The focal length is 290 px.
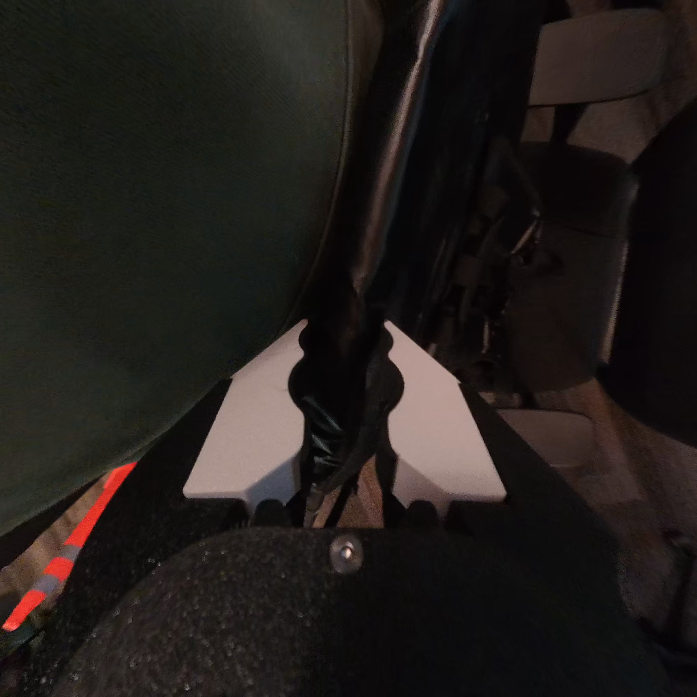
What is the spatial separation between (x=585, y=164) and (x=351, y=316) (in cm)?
70.1

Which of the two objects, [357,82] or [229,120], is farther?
[357,82]

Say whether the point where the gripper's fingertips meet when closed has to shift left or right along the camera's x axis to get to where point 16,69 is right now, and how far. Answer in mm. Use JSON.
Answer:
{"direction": "left", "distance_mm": 58}

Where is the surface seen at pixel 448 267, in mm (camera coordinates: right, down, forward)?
(74, -60, 217)

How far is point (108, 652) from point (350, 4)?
0.588 feet

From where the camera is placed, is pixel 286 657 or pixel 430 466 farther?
pixel 430 466

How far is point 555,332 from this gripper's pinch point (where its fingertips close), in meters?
0.635

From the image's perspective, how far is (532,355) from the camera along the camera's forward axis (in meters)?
0.627

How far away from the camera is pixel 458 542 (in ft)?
0.167

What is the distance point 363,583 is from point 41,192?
97 millimetres

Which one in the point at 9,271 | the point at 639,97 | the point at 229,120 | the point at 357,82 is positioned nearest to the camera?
the point at 9,271

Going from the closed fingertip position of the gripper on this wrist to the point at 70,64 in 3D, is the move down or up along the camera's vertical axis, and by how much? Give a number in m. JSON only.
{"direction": "up", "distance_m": 0.040}

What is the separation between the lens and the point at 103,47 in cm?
5.8

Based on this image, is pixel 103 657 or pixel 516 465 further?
pixel 516 465

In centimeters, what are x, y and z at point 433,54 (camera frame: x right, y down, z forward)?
(3.1, -10.5, 10.5)

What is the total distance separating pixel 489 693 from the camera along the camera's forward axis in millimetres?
37

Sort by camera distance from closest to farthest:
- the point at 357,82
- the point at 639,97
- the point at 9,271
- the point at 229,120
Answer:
the point at 9,271
the point at 229,120
the point at 357,82
the point at 639,97

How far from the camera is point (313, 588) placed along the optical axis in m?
0.045

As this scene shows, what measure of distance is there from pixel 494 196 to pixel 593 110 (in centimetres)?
113.7

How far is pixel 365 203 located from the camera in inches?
4.66

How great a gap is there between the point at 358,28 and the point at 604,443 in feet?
4.691

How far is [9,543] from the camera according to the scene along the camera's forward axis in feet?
1.824

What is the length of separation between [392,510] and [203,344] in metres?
0.206

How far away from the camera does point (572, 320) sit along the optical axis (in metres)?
0.604

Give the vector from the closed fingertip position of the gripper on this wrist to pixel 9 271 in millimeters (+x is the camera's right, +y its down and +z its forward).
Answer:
(-71, -2, -91)

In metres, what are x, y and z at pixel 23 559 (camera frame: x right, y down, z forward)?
(-2.718, 1.767, 2.448)

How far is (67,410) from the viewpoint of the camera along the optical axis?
0.084 meters
